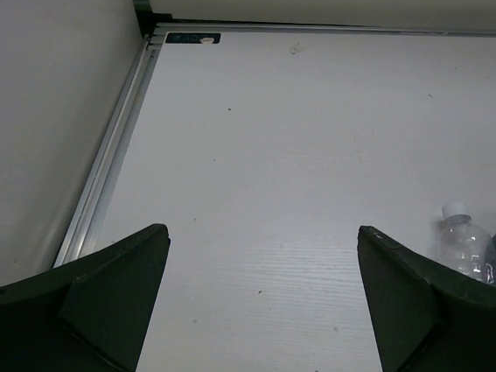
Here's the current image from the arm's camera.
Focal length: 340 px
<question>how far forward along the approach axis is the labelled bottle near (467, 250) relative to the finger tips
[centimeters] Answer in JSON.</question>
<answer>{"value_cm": 12.8}</answer>
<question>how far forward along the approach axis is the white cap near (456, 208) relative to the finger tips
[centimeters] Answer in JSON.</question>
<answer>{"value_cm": 18.4}</answer>
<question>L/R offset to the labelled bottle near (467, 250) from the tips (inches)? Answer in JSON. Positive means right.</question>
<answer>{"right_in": 9.4}</answer>
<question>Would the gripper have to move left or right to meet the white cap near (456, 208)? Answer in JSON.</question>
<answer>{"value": "right"}</answer>
